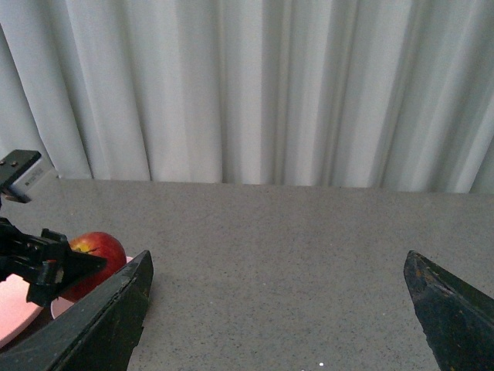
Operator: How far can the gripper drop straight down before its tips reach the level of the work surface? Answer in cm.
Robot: 29.1
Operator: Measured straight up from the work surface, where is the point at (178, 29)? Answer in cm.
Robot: 33.4
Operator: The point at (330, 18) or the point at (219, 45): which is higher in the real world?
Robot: point at (330, 18)
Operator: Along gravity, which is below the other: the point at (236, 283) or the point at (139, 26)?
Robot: point at (236, 283)
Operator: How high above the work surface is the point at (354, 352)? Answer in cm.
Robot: 0.0
